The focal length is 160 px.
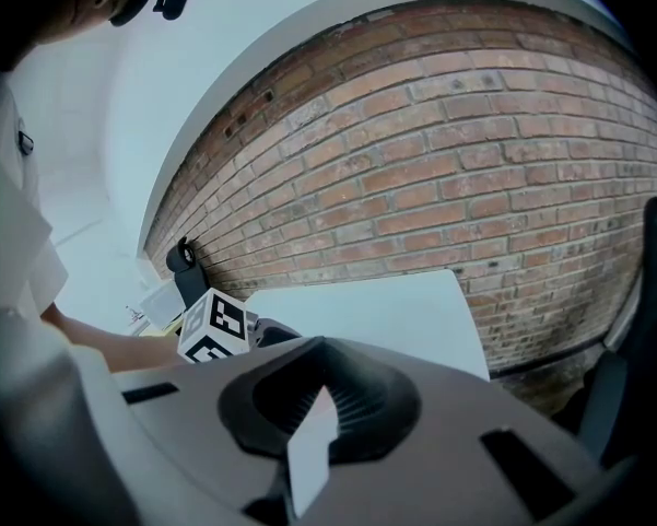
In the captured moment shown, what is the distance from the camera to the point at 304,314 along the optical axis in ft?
1.600

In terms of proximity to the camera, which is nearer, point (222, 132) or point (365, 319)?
point (365, 319)

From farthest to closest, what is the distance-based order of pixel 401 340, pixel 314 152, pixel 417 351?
pixel 314 152 → pixel 401 340 → pixel 417 351

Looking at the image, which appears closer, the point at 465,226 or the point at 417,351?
the point at 417,351

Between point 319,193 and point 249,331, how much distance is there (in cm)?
36.9

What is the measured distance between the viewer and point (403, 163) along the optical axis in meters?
0.320

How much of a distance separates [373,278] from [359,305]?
114 mm

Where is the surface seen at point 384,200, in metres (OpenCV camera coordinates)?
(0.137, -0.154, 0.379)

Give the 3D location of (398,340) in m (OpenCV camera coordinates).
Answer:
(0.135, 0.152, 0.290)

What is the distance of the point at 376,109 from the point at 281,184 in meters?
0.319

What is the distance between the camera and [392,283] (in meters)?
0.446

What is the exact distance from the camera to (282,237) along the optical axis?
54.9 centimetres

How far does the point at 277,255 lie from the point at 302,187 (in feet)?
0.886

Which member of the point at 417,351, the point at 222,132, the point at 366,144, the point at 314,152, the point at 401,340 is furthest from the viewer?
the point at 222,132

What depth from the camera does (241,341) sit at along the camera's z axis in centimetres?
17.1

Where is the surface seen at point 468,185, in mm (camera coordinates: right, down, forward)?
(318, -176, 285)

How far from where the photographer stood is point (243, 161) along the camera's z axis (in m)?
0.450

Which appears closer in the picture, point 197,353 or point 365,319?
point 197,353

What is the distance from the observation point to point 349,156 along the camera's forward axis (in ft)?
1.163

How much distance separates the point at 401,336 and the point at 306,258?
1.230 ft

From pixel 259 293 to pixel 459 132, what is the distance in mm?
874

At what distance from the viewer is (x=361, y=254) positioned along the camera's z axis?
0.475 m

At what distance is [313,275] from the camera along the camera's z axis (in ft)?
1.909
